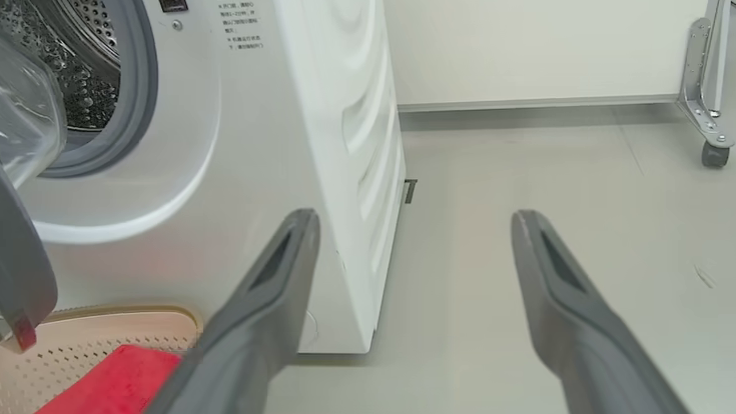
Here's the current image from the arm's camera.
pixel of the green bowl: No green bowl in view.
cream basket pixel: (98, 319)
measured depth of the white washing machine at (295, 71): 409 millimeters.
